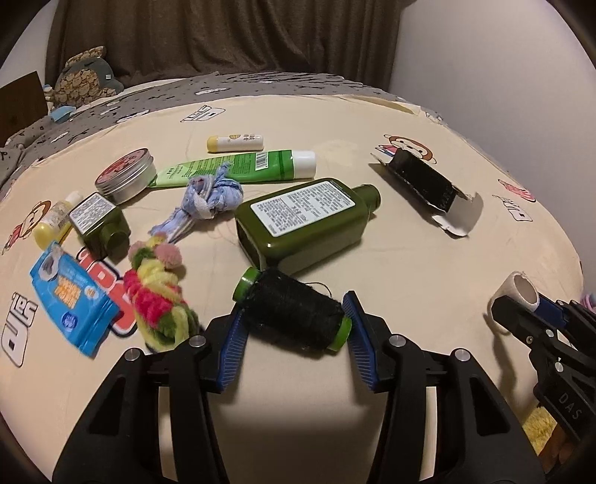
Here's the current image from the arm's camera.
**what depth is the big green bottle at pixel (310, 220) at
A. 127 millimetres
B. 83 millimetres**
A

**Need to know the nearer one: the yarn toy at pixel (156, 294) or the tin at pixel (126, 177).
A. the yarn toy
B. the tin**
A

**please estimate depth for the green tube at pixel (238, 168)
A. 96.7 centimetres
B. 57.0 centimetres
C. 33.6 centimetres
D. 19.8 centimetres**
D

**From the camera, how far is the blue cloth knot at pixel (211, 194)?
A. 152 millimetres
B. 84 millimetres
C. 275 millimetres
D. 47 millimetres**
A

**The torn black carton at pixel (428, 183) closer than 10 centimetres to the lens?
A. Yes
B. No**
B

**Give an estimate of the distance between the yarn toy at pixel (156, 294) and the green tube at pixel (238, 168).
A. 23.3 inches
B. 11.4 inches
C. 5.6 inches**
C

